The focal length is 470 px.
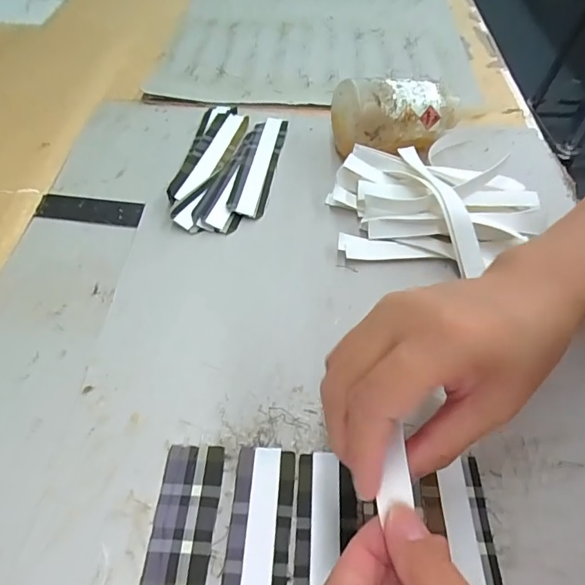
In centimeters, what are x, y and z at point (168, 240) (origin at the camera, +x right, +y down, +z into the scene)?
(-9.9, -4.2, 37.3)

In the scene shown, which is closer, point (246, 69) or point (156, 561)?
point (156, 561)

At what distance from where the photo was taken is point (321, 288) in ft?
1.137

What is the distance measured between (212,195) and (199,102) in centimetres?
15.7

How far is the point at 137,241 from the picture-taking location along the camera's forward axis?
0.373m

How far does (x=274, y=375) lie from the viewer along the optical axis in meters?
0.297

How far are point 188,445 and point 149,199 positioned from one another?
0.221m

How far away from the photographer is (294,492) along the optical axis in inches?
10.02

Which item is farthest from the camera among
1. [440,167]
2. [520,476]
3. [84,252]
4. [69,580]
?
[440,167]

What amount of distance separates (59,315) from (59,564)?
6.28 inches

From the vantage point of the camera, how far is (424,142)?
16.62 inches

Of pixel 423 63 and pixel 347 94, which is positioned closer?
pixel 347 94

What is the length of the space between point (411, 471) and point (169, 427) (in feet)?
0.484

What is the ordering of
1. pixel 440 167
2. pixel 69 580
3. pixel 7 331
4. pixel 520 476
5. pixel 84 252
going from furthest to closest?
1. pixel 440 167
2. pixel 84 252
3. pixel 7 331
4. pixel 520 476
5. pixel 69 580

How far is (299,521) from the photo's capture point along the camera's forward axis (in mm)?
245

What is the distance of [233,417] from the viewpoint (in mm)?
280

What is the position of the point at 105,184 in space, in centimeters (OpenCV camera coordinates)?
(-16.6, -9.6, 41.5)

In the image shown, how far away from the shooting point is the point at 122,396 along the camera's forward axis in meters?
0.288

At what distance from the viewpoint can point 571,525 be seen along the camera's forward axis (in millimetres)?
242

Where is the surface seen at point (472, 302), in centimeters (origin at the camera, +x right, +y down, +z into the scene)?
(7.3, 0.4, 18.8)

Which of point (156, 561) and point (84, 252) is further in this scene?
point (84, 252)

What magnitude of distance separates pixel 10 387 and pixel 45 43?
0.486 m

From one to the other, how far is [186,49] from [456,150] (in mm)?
343
